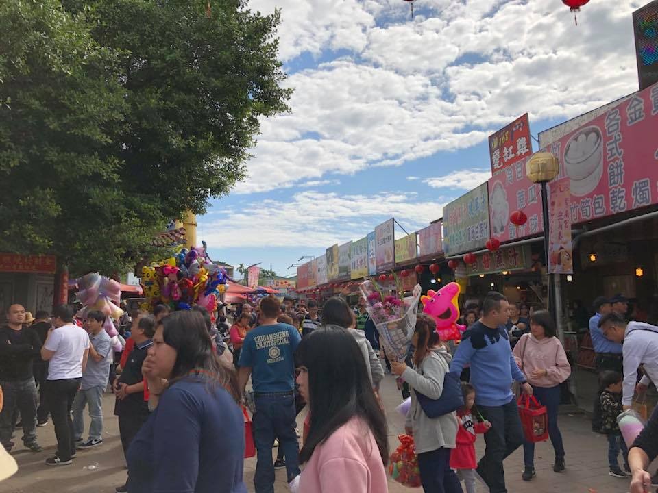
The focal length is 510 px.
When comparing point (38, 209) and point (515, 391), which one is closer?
point (515, 391)

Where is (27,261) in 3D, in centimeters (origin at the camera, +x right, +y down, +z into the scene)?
(-673, 33, 1132)

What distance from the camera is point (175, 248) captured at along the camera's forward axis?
1534 cm

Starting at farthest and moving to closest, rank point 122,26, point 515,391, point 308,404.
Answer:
1. point 122,26
2. point 515,391
3. point 308,404

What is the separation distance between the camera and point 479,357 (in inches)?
175

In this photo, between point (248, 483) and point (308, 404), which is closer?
point (308, 404)

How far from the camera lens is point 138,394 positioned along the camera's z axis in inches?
190

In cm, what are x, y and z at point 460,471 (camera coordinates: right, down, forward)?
(111, 190, 428)

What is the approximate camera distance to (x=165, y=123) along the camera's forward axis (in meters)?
9.73

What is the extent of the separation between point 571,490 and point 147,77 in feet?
32.6

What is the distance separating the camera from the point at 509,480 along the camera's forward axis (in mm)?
5191

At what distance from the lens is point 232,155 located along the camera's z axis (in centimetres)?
1181

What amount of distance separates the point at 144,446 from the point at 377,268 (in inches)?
865

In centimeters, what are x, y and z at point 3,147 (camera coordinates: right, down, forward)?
(-490, -149, 761)

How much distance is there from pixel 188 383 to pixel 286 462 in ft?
9.77

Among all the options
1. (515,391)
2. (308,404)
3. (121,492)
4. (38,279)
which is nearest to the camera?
(308,404)

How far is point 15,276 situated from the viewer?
1154 cm

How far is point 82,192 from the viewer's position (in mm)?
8594

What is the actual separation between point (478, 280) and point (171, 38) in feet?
41.2

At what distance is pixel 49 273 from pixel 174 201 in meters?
3.79

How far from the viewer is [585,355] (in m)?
11.4

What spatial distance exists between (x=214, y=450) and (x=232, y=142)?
10.2 metres

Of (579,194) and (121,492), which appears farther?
(579,194)
